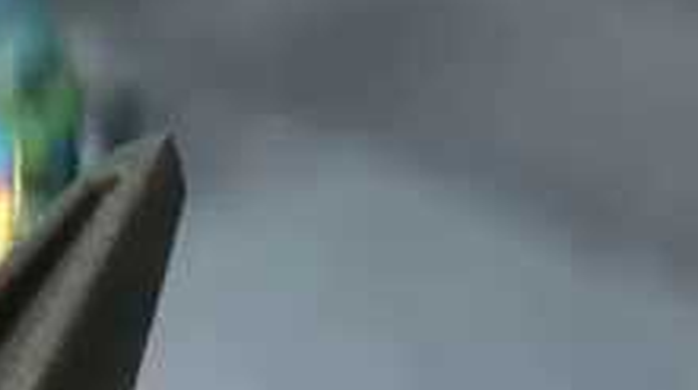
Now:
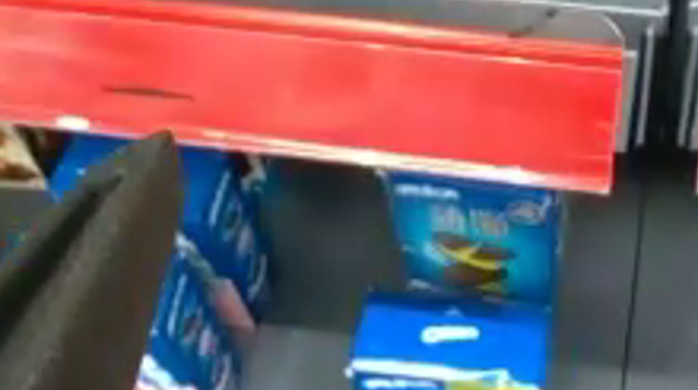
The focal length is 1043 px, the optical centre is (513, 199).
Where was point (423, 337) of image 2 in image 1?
out of view
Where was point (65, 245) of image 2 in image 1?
on the gripper
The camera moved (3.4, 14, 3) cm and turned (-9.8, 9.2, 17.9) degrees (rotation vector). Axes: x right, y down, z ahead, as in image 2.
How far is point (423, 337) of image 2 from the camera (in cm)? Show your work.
Match in image 1: out of view, so can't triangulate
Estimated depth ≈ 52.9 cm
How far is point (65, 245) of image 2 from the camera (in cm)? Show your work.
Match in image 1: it moves with the camera, so can't triangulate
Estimated depth ≈ 9.9 cm
